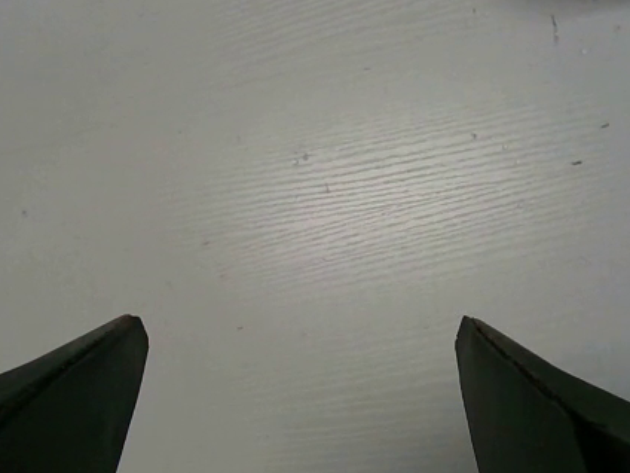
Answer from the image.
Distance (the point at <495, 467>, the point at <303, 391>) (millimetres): 204
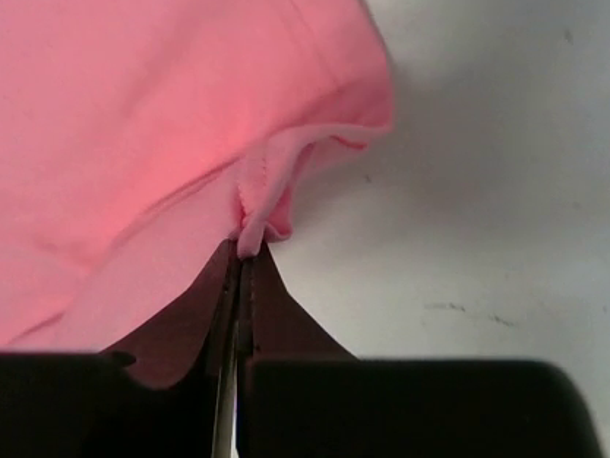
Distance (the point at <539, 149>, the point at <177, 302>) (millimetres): 132
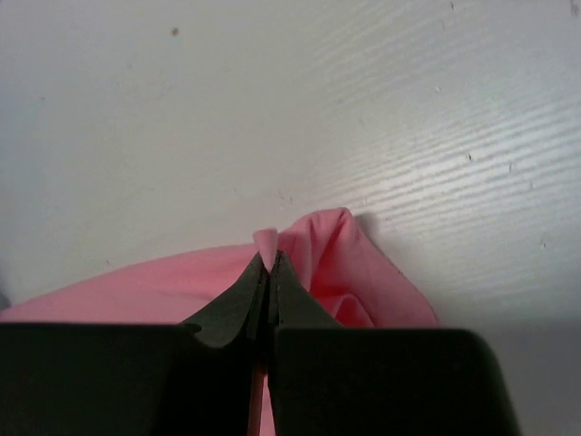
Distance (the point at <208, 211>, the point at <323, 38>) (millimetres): 122
